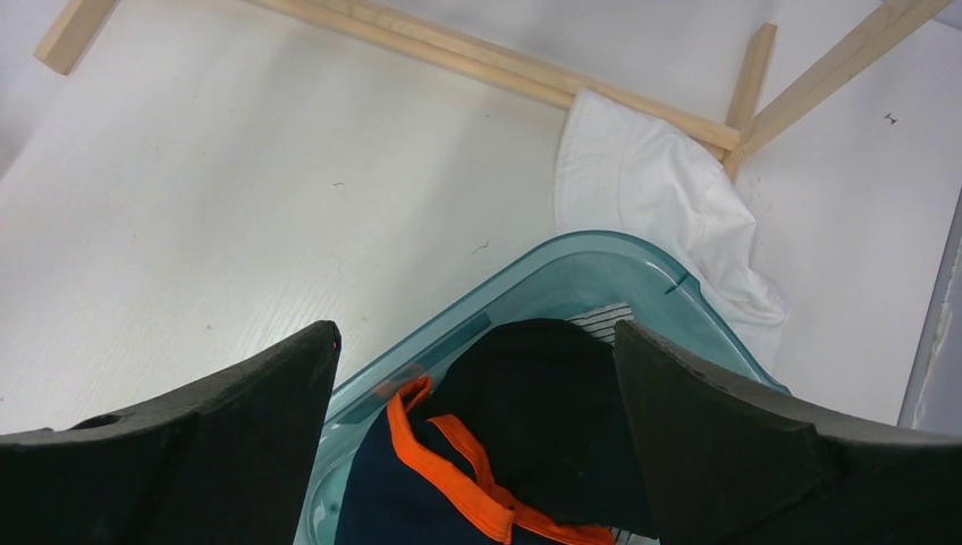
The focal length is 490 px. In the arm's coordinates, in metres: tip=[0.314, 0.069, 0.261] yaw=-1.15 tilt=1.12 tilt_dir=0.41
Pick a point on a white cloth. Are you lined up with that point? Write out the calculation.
White cloth: at (642, 186)
Where the gripper would land if lowered straight down: (470, 365)
Offset right in the picture ≈ 0.138 m
Offset up in the picture ≈ 0.144 m
Picture right, in the arm's axes = (cos(yaw), sin(yaw)) = (cos(-1.15), sin(-1.15)) = (0.408, -0.913)
Picture up, in the arm's axes = (-sin(yaw), cos(yaw)) = (0.913, 0.408)
Move = offset right · picture right + offset up · picture up = 0.138 · (0.408, -0.913) + 0.144 · (0.913, 0.408) = (0.188, -0.067) m
New position = tip + move = (0.314, 0.069) + (0.188, -0.067) = (0.502, 0.002) m
Length of the move = √(0.188² + (-0.067)²) = 0.200 m
Lined up (within 0.02 m)? 0.200 ≥ 0.02, so no
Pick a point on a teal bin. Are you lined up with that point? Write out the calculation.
Teal bin: at (592, 269)
Where the gripper would land if lowered straight down: (470, 365)
Offset right in the picture ≈ 0.085 m
Offset up in the picture ≈ 0.066 m
Picture right, in the arm's axes = (cos(yaw), sin(yaw)) = (cos(-1.15), sin(-1.15)) = (0.408, -0.913)
Picture up, in the arm's axes = (-sin(yaw), cos(yaw)) = (0.913, 0.408)
Move = offset right · picture right + offset up · picture up = 0.085 · (0.408, -0.913) + 0.066 · (0.913, 0.408) = (0.095, -0.051) m
New position = tip + move = (0.314, 0.069) + (0.095, -0.051) = (0.409, 0.018) m
Length of the move = √(0.095² + (-0.051)²) = 0.108 m
Lined up (within 0.02 m)? 0.108 ≥ 0.02, so no
